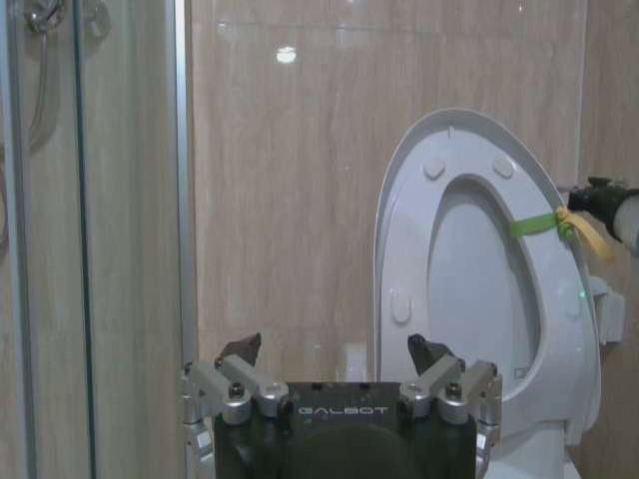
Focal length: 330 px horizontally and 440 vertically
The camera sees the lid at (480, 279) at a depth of 24 inches.
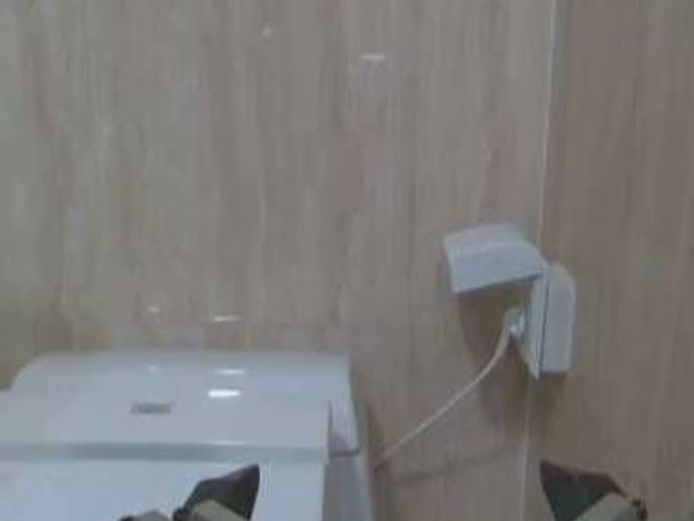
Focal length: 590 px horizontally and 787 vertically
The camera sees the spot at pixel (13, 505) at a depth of 21 inches.
